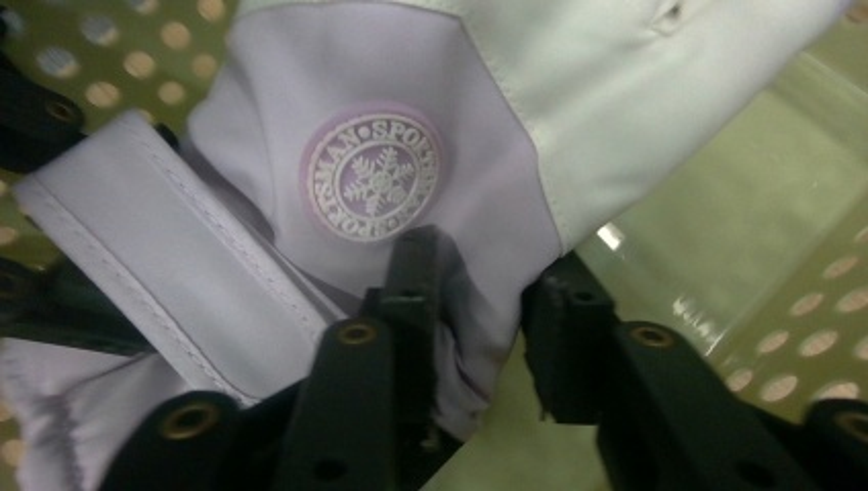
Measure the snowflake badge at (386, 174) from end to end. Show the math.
Actual size ≈ 2.5 cm
Edges: (301, 178), (436, 172)
Apparent size = √((436 - 301)² + (178 - 172)²) = 135 px
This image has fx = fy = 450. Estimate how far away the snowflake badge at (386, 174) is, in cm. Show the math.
Distance = focal length × actual size / apparent size = 450 × 2.5 / 135 = 8.3 cm
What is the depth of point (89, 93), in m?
0.15
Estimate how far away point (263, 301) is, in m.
0.09
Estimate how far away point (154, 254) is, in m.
0.09
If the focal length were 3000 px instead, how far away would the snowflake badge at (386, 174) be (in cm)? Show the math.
Distance = focal length × actual size / apparent size = 3000 × 2.5 / 135 = 55.6 cm
